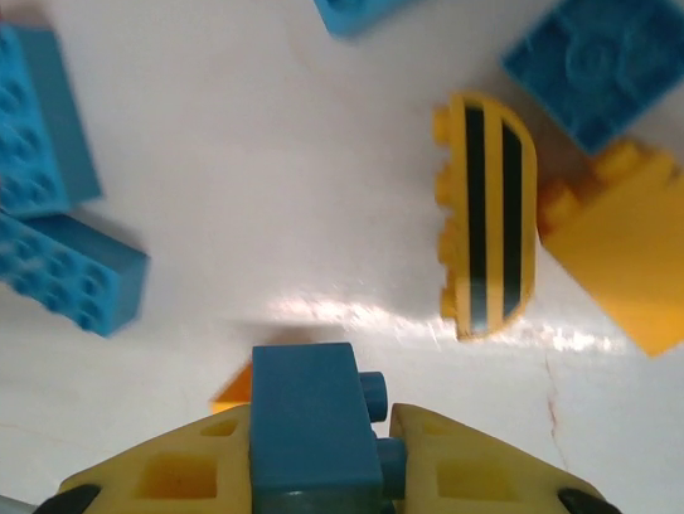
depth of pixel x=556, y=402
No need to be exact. 16 cm.
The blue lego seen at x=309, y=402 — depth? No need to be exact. 8 cm.
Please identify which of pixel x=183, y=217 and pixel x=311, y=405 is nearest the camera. Pixel x=311, y=405.
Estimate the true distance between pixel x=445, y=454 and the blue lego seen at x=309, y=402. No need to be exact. 2 cm.
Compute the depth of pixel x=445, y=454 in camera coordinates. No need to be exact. 7 cm.
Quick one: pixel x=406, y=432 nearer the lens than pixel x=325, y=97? Yes.
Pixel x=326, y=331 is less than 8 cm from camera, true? No.
